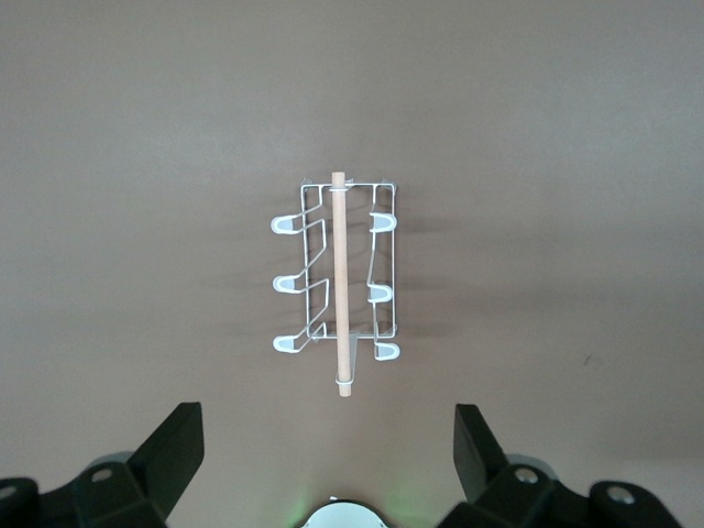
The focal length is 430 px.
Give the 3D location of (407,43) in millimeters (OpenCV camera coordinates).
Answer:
(70, -302, 569)

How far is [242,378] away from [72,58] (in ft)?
1.721

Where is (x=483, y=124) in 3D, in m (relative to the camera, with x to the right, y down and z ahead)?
(0.176, -0.198, 0.586)

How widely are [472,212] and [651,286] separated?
11.36 inches

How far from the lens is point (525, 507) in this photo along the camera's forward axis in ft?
0.308

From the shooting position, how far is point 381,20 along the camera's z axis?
56.4 cm

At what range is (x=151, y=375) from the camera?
0.685 m

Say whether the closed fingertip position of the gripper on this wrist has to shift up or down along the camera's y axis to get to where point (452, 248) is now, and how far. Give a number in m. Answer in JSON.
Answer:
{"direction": "up", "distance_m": 0.092}

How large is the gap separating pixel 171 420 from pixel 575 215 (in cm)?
61.3

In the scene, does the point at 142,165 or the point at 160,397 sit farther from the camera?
the point at 160,397

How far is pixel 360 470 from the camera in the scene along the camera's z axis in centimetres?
70.3

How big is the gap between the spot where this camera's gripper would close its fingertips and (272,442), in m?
0.595

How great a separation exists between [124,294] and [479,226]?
1.797 feet

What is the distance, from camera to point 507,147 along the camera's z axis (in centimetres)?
59.1

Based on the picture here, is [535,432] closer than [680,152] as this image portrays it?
No

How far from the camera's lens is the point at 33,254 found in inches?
25.63

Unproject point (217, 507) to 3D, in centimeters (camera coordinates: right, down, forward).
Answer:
(-23.9, 41.3, 73.0)

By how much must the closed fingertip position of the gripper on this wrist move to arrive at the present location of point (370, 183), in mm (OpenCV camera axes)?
(31, -183, 440)

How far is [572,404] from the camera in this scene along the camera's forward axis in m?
0.664

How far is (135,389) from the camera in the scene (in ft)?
2.267

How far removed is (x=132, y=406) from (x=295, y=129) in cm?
51.8

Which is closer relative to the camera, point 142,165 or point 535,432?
point 142,165

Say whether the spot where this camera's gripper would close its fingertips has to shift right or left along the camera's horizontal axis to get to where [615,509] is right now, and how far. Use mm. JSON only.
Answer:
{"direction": "right", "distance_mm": 67}

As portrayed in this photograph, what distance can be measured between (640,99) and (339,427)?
64.7 cm

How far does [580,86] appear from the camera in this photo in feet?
1.872
